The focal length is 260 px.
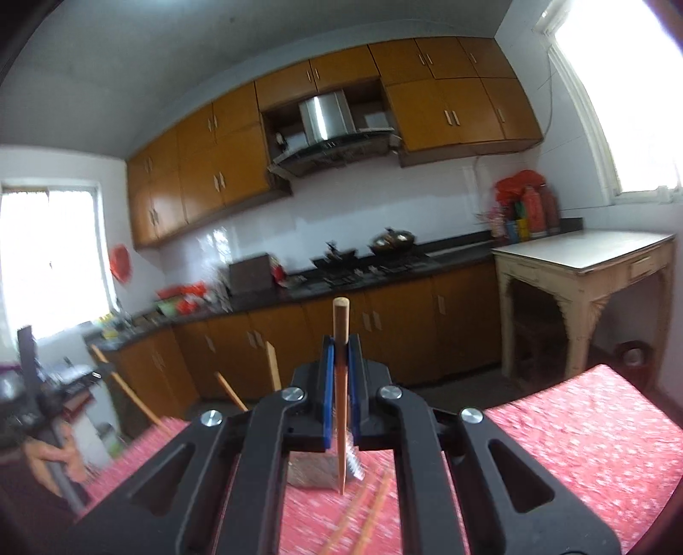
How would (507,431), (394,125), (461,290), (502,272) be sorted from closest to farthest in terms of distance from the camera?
(507,431)
(502,272)
(461,290)
(394,125)

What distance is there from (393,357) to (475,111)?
5.725 ft

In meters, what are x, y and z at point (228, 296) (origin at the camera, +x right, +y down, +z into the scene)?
(-0.996, 0.163, 2.178)

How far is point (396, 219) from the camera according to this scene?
1.931 metres

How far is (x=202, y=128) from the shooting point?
1672 mm

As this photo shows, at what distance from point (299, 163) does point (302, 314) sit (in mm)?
994

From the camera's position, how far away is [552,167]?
4.349 feet

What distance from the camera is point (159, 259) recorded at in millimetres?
2330

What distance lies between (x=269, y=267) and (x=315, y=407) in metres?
2.103

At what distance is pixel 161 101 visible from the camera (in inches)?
61.79

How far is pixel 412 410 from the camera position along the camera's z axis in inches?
2.70

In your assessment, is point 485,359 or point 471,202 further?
point 471,202

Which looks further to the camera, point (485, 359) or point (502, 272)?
point (485, 359)

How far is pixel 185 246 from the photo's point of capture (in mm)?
2289

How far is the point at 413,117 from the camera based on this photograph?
144.2 centimetres

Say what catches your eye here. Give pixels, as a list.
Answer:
- pale side table (585, 255)

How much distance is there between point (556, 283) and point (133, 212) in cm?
310.5

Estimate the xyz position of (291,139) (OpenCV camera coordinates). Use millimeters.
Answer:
(-406, -1156, 1946)
